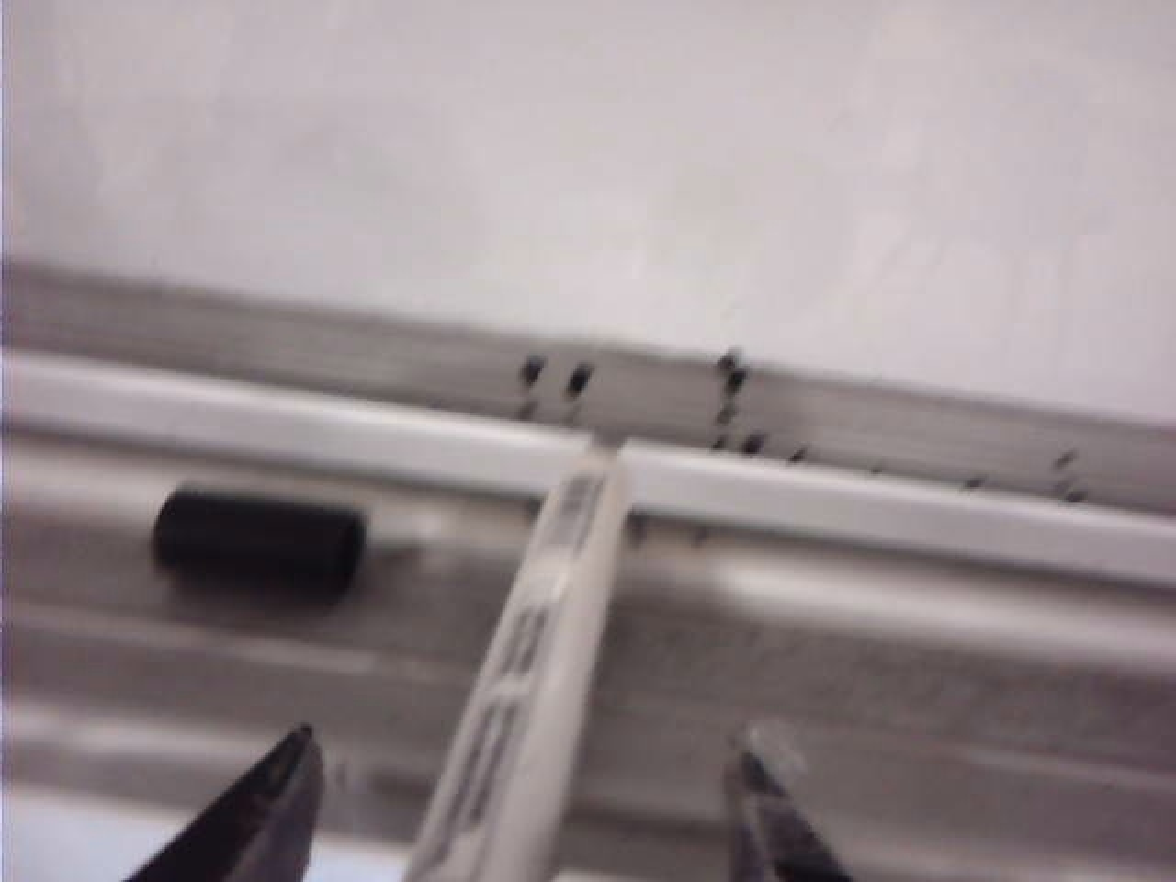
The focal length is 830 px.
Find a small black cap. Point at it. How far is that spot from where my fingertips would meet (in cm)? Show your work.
Where the fingertips would meet: at (520, 763), depth ≈ 9.6 cm
Small black cap: at (260, 537), depth ≈ 14.4 cm
Ahead = object depth − fingertip depth = 14.4 − 9.6 = 4.8 cm
Right of the fingertips ≈ -4.9 cm
Down from the fingertips ≈ -2.0 cm
Total distance = √(ahead² + right² + down²) = √(4.8² + (-4.9)² + (-2.0)²) = 7.1 cm
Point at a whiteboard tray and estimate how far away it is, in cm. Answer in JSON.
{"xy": [956, 609], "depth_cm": 15.7}
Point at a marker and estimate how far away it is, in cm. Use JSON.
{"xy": [535, 682], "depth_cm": 10.7}
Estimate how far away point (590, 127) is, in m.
0.134
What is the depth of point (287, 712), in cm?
12.5
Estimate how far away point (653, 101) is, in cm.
13.1
